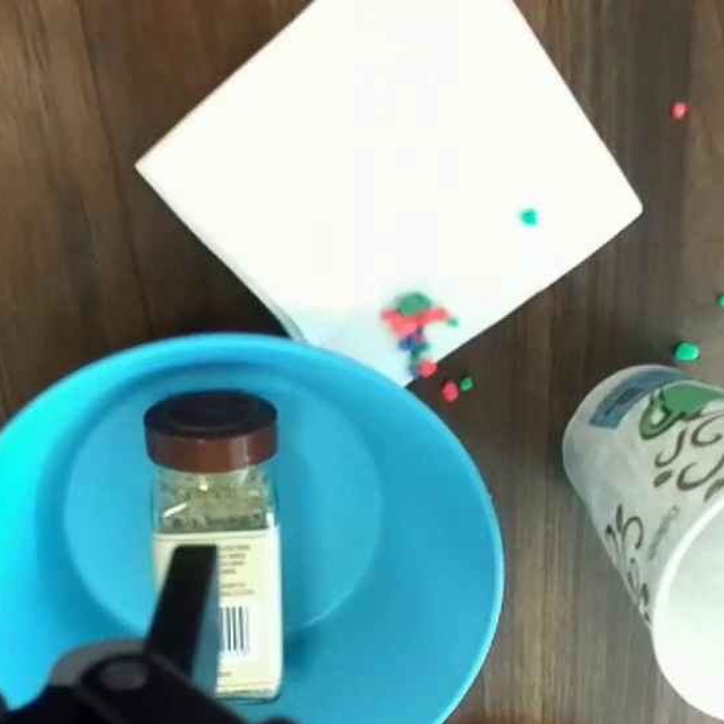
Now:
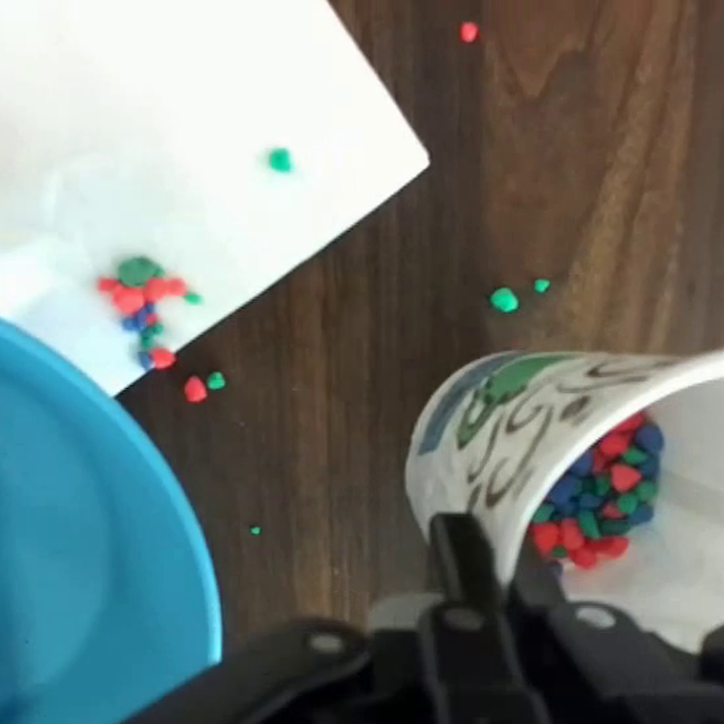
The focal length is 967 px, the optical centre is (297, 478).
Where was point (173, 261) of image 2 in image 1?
[439, 296]
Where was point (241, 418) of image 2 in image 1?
[484, 411]
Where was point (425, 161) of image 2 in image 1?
[639, 210]
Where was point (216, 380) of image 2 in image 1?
[467, 383]
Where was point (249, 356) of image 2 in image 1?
[493, 364]
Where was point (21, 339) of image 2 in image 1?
[385, 381]
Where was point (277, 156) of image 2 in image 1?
[526, 214]
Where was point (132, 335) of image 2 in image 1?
[406, 352]
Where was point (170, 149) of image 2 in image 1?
[444, 211]
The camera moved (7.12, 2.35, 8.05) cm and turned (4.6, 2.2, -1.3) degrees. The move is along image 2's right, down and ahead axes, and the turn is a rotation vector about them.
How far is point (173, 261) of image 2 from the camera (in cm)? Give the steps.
Match in image 1: (439, 296)
Lens distortion: small
With the camera's turn undone = (439, 296) rotated by (-4.6, -2.2, 1.3) degrees = (403, 379)
Disparity in x = 403 - 173 = 230 px
Pixels from centre = 403 - 297 = 106 px
Depth = (focal length × move right - pixels from centre × move ahead) / disparity = (967 × 7.12 - 106 × 8.05) / 230 = (6885.04 - 853.3) / 230 = 6031.74 / 230 = 26.2 cm
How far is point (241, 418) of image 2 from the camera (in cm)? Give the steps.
Match in image 1: (484, 411)
Lens distortion: small
With the camera's turn undone = (484, 411) rotated by (-4.6, -2.2, 1.3) degrees = (446, 493)
Disparity in x = 446 - 241 = 205 px
Pixels from centre = 446 - 297 = 149 px
Depth = (focal length × move right - pixels from centre × move ahead) / disparity = (967 × 7.12 - 149 × 8.05) / 205 = (6885.04 - 1199.45) / 205 = 5685.59 / 205 = 27.7 cm
